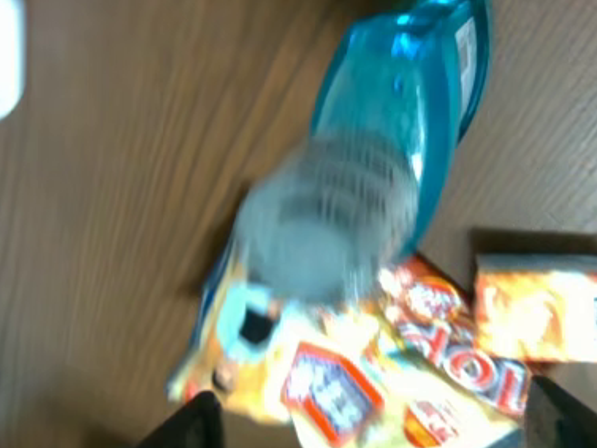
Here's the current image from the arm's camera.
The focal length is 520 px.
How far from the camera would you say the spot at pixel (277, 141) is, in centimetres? I'd say 30.1 cm.
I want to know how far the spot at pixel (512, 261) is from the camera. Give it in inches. Around 10.0 in.
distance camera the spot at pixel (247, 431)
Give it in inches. Looks like 17.6 in.
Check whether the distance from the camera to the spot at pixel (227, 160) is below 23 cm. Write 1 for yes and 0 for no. 0
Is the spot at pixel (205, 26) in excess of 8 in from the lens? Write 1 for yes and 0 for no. 1
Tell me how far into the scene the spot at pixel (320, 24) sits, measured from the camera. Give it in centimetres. Estimated at 25.9 cm.
